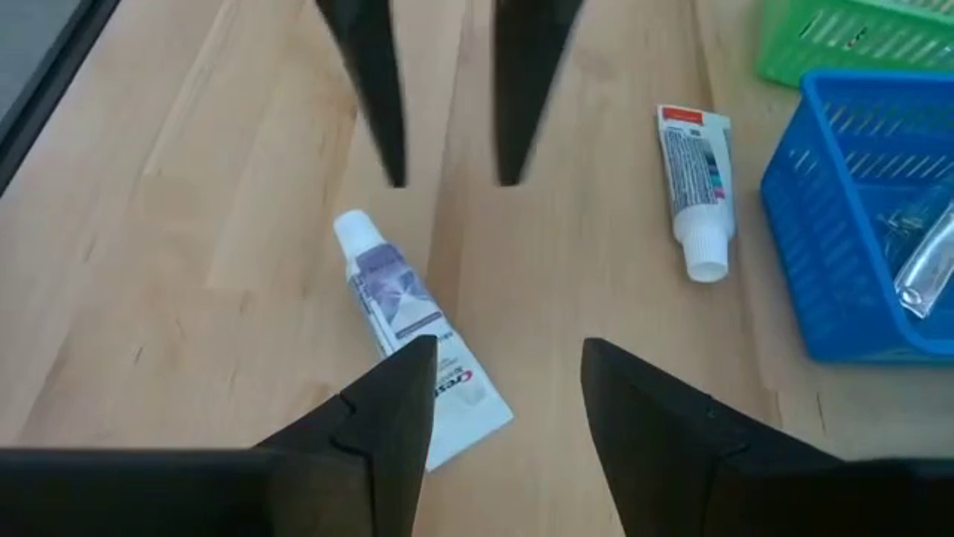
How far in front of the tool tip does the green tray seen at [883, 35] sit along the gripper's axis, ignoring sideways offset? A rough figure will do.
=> Approximately 14 cm.
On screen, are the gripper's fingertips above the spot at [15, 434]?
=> Yes.
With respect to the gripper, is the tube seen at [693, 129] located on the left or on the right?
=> Right!
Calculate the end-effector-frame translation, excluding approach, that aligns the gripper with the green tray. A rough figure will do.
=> 17 cm to the right and 8 cm up in the end effector's frame.
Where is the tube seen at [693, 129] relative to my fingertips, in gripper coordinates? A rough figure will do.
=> Measured from the fingertips in gripper coordinates, the tube seen at [693, 129] lies 10 cm to the right, 4 cm up and 15 cm forward.
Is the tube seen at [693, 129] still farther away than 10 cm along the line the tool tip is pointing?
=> Yes.
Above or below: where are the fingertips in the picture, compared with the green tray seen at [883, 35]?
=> In the picture, the fingertips are below the green tray seen at [883, 35].
